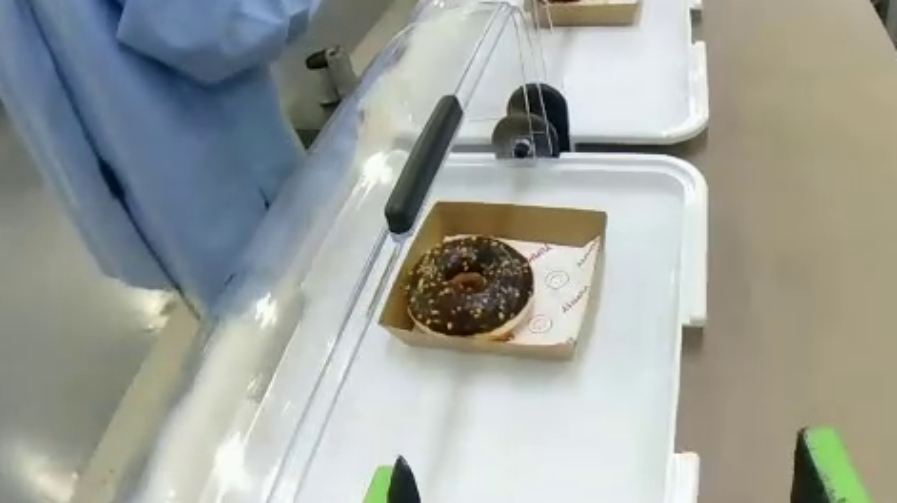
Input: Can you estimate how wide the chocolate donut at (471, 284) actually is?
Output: 0.088 m
